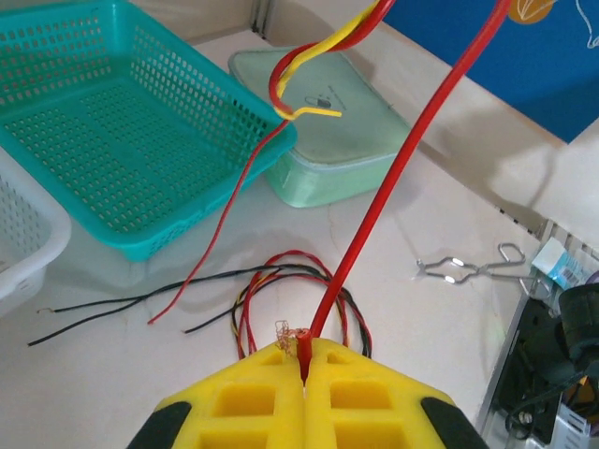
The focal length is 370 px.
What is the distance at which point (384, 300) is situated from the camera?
0.469m

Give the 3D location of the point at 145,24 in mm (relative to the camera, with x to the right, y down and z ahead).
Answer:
(-214, -276, 504)

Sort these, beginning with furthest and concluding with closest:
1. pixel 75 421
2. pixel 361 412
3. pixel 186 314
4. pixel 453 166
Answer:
pixel 453 166
pixel 186 314
pixel 75 421
pixel 361 412

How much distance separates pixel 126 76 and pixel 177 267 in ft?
1.103

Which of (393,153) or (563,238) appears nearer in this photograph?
(393,153)

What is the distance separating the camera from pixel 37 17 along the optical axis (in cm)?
44.6

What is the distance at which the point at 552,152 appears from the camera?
62.2 centimetres

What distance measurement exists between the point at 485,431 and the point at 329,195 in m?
0.337

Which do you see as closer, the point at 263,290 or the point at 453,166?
the point at 263,290

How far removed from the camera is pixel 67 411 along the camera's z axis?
31.2 cm

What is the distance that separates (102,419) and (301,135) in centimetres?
37.0

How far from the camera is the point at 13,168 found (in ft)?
1.025

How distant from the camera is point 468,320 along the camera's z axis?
0.491 m

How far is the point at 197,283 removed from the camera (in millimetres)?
412

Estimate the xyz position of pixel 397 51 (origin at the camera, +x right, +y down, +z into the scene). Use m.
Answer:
(0.184, -0.325, 0.691)

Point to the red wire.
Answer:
[390, 178]

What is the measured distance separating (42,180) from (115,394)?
0.200 metres

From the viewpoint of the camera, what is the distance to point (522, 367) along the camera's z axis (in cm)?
45.8
